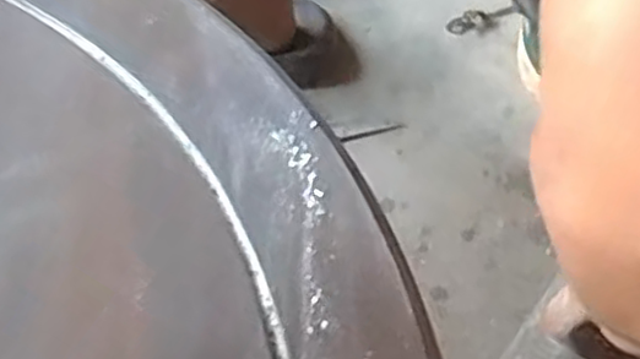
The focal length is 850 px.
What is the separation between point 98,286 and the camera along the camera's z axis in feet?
1.240

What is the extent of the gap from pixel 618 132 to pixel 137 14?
33.5 cm

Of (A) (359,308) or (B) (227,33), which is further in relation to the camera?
(B) (227,33)

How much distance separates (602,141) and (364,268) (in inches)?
8.07

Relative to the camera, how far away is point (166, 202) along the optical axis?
40.4cm

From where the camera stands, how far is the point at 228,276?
1.266 feet

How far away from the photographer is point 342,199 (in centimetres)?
40.4

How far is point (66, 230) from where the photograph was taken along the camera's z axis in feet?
1.297

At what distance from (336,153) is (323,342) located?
0.099 meters

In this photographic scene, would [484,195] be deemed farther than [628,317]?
Yes

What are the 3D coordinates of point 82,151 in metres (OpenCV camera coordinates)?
(-0.115, -0.014, 0.419)

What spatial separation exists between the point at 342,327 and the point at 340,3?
466 millimetres

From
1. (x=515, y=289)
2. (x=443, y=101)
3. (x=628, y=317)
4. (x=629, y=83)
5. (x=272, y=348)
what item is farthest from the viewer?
(x=443, y=101)

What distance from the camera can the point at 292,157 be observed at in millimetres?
417

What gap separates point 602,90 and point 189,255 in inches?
9.63

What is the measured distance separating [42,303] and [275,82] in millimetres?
157

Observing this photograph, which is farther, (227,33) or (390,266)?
(227,33)

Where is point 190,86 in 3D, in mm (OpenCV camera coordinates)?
(-66, -48, 437)

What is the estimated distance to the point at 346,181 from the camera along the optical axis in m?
0.409

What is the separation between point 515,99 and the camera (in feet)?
2.396

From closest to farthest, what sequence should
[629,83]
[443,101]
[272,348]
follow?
[629,83] → [272,348] → [443,101]

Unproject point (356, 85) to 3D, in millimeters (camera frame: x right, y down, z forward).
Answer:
(32, -82, 729)

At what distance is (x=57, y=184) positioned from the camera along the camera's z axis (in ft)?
1.338
